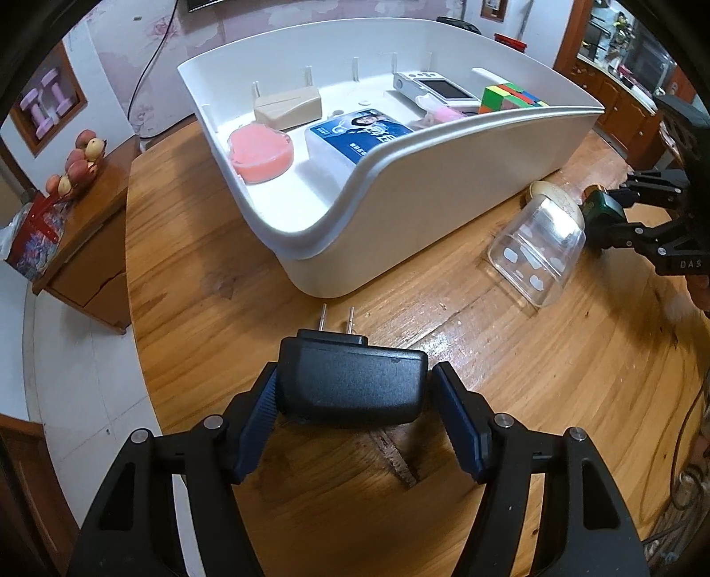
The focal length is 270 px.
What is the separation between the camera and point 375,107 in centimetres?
21.1

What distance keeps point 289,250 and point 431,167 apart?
0.048 m

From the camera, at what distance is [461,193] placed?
0.343ft

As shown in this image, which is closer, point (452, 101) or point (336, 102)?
point (452, 101)

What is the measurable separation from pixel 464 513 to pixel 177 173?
30.5cm

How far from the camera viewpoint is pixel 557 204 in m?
0.142

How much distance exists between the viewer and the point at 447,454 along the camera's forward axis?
0.335 ft

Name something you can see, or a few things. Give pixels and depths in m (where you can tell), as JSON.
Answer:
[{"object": "black power adapter", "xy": [350, 369], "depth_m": 0.102}, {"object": "round table", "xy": [492, 397]}, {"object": "red box", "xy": [39, 235]}, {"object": "white bin", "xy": [442, 178], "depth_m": 0.082}, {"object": "wooden block", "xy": [288, 107], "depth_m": 0.177}, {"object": "pink round case", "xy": [262, 152], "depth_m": 0.159}]

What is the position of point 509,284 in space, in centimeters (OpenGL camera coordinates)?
(8.7, 0.7, -13.7)

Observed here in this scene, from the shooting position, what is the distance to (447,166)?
77mm

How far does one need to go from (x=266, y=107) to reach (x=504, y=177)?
0.187 metres

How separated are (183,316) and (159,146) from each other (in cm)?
22.4

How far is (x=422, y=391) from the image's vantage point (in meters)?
0.101

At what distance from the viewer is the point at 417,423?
0.357ft

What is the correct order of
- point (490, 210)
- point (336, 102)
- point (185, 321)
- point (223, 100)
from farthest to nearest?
point (336, 102), point (223, 100), point (490, 210), point (185, 321)

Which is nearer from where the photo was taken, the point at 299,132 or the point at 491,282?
the point at 491,282

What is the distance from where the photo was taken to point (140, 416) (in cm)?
65.2

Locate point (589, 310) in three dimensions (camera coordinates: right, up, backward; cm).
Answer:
(15.3, -0.9, -13.0)
